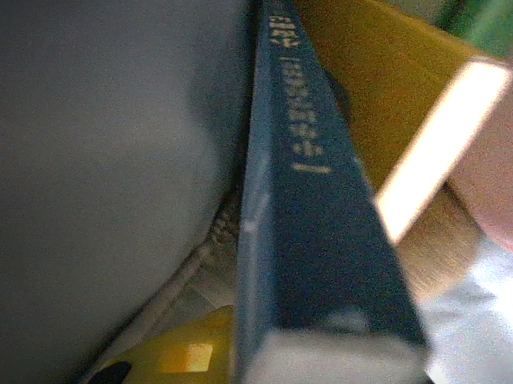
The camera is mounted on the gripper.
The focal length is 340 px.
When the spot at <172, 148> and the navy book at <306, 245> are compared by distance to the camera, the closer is the navy book at <306, 245>.
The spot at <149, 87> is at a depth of 110 millimeters.
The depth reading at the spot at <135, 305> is 163 millimeters.
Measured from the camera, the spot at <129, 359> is 63 millimeters away.
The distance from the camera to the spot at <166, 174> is 140 millimeters.
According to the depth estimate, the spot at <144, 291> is 166 millimeters from the camera.
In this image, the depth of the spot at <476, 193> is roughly 130 millimeters.
